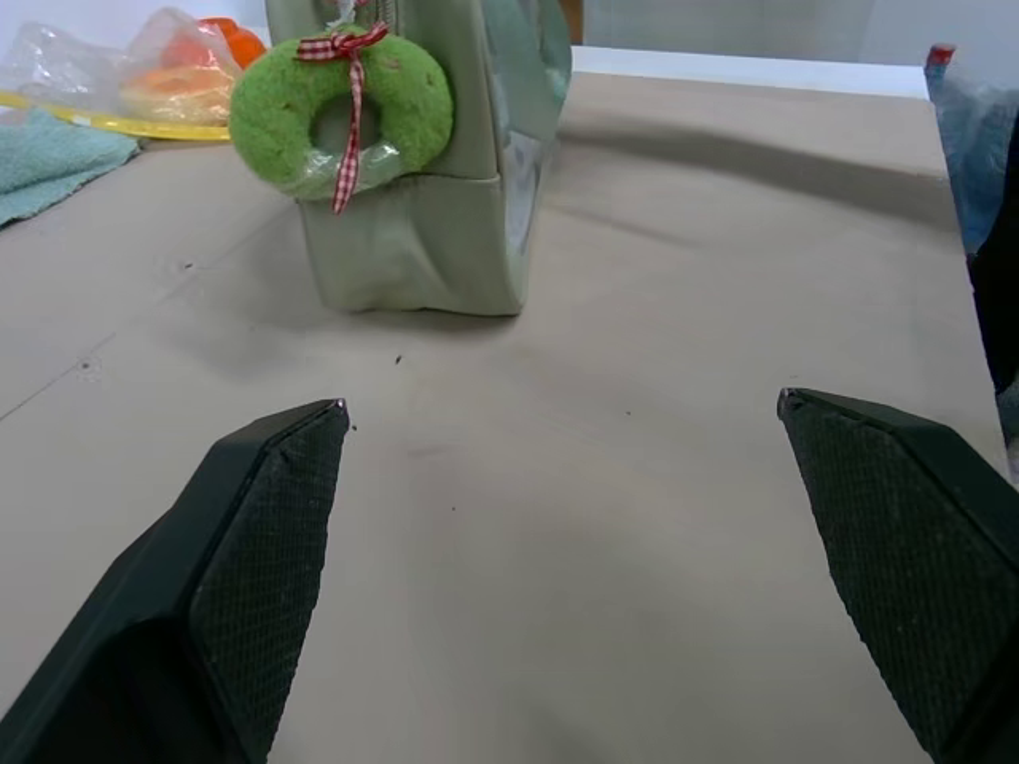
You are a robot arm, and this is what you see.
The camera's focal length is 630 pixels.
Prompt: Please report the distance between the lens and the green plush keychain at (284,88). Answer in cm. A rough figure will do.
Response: 21 centimetres.

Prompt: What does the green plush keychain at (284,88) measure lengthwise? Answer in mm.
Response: 75 millimetres.

